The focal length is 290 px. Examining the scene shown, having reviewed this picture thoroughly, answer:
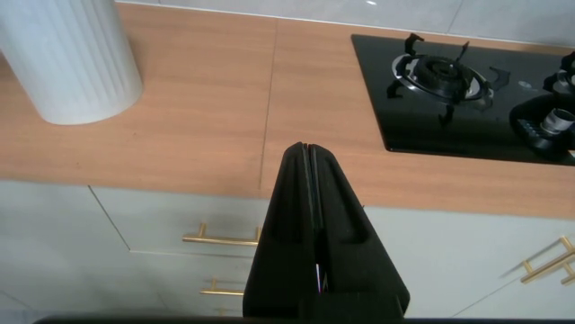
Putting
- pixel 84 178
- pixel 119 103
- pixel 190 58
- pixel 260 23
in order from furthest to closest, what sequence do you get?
pixel 260 23 > pixel 190 58 > pixel 119 103 > pixel 84 178

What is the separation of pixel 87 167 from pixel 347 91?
41.5 centimetres

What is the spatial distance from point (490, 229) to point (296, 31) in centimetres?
55.7

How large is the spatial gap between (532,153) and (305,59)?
0.420m

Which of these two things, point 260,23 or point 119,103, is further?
point 260,23

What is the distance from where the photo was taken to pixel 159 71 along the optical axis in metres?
0.522

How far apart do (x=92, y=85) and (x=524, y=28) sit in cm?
96.3

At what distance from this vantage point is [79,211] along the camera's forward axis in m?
0.413

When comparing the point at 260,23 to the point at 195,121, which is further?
the point at 260,23

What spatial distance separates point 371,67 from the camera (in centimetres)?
59.3

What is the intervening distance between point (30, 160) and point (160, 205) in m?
0.163

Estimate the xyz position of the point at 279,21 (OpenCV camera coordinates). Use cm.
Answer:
(-1.4, -35.4, 72.9)

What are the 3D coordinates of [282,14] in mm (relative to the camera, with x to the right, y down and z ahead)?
(-8, -375, 740)

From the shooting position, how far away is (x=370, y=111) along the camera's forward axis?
49.4 cm

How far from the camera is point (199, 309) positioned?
0.800m

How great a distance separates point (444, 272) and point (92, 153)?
61.8 centimetres

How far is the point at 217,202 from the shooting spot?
379 mm

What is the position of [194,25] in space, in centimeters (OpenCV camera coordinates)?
(-20.7, -31.4, 66.7)

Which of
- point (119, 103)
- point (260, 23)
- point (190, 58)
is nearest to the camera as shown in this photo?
point (119, 103)

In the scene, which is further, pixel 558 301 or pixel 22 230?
pixel 558 301

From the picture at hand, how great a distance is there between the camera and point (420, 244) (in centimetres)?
46.0

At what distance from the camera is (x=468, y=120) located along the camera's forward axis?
0.498 meters

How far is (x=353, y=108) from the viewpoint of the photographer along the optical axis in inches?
19.54
